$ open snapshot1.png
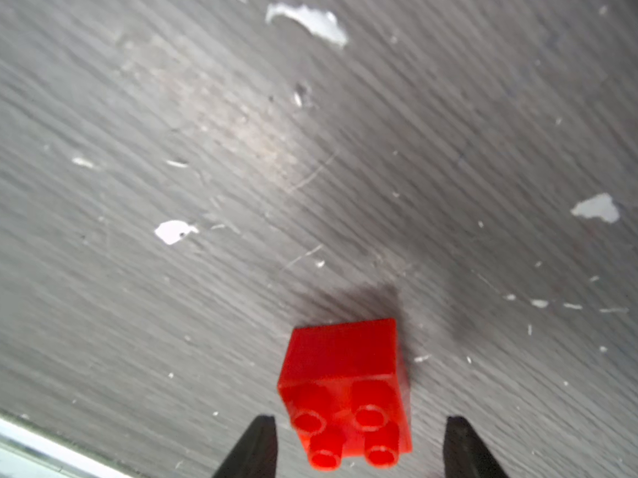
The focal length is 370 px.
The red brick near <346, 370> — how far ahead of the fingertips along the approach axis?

0.3 in

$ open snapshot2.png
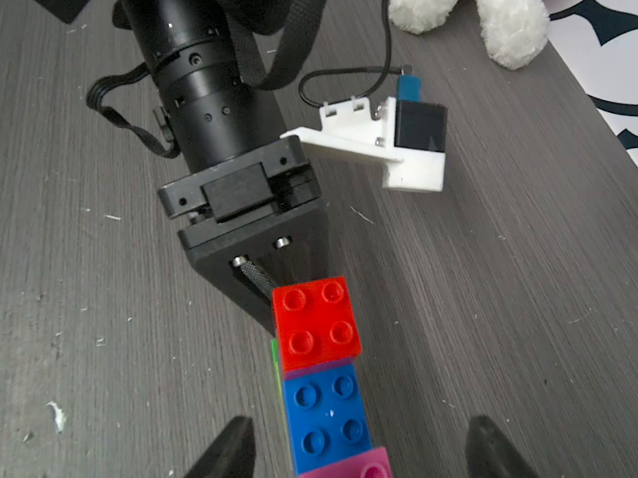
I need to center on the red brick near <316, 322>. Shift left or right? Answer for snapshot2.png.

left

